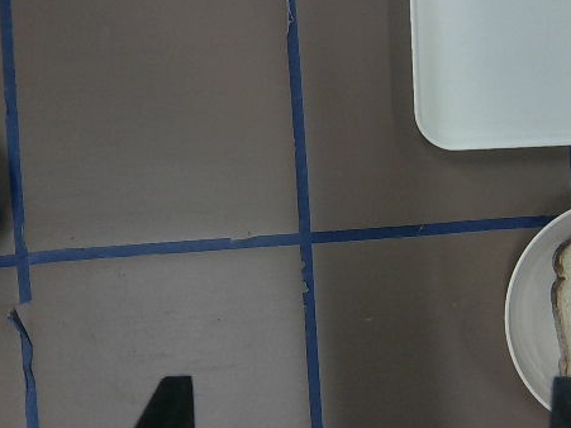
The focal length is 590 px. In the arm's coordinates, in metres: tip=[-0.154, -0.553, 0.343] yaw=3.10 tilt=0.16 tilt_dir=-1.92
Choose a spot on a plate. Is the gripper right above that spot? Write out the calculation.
Plate: at (531, 336)
Where the gripper would land: (321, 264)
Error right in the picture ≈ 0.179 m
Error up in the picture ≈ -0.066 m
Picture right, in the arm's axes = (cos(yaw), sin(yaw)) = (cos(3.10), sin(3.10)) = (-0.999, 0.042)
Picture up, in the arm's axes = (-sin(yaw), cos(yaw)) = (-0.042, -0.999)
Move = error right × picture right + error up × picture up = 0.179 × (-0.999, 0.042) + (-0.066) × (-0.042, -0.999) = (-0.176, 0.073) m
Target = tip + move = (-0.154, -0.553) + (-0.176, 0.073) = (-0.330, -0.480) m
Length of the move = √((-0.176)² + 0.073²) = 0.191 m
Lined up (within 0.02 m)? 0.191 ≥ 0.02, so no
